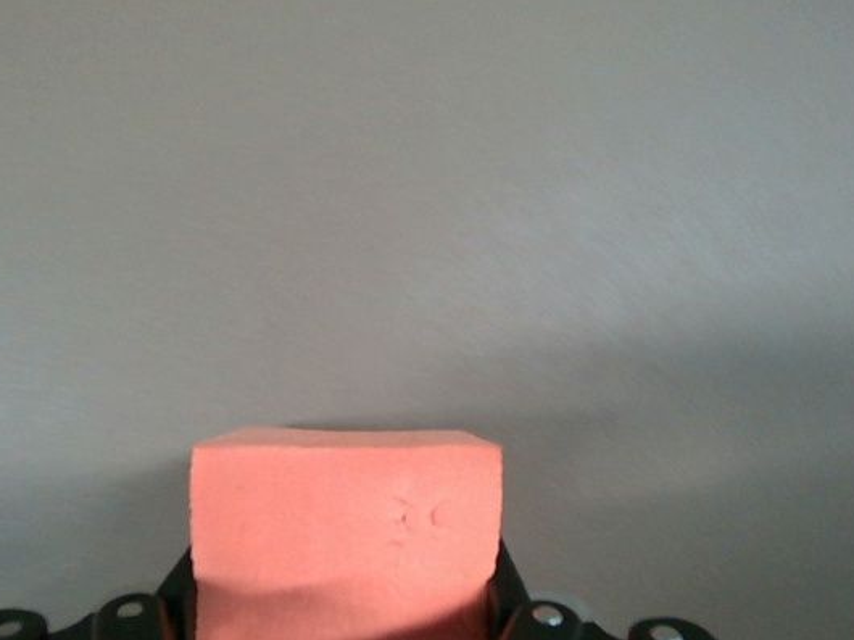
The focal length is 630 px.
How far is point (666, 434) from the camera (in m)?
0.200
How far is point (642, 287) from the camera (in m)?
0.204
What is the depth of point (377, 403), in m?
0.195
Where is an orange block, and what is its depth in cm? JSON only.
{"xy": [345, 545], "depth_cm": 12.8}
